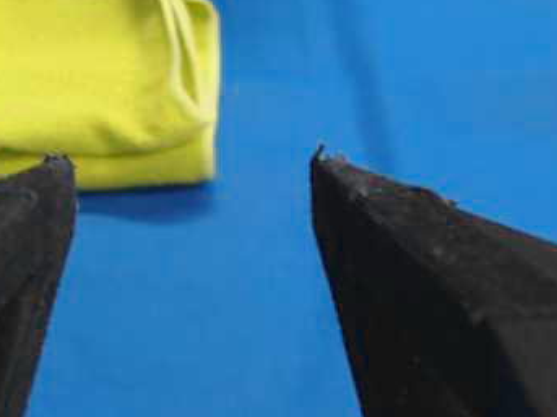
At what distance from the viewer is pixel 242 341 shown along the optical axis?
386 millimetres

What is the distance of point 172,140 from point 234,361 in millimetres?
100

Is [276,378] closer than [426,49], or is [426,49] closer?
[276,378]

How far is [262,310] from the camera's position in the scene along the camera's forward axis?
1.303ft

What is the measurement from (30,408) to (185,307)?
0.232 feet

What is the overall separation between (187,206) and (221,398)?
9.4 cm

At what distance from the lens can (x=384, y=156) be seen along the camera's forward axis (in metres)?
0.463

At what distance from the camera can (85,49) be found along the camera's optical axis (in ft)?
1.574

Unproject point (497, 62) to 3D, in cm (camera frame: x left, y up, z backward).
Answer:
(-10.8, 7.2, -52.1)

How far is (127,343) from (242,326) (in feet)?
0.143

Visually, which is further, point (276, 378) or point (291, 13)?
point (291, 13)

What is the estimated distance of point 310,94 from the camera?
1.604ft

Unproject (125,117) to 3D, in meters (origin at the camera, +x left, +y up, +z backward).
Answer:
(0.065, 0.039, -0.435)

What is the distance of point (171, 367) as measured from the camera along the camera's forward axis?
1.232ft

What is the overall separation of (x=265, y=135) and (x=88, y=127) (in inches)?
3.24

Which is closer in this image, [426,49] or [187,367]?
[187,367]

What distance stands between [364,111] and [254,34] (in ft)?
0.251

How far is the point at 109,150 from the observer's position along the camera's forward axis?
1.409 feet

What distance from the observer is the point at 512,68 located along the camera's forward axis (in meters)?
0.519

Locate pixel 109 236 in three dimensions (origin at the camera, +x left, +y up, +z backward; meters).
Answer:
(0.068, -0.011, -0.416)

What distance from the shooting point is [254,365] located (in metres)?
0.380
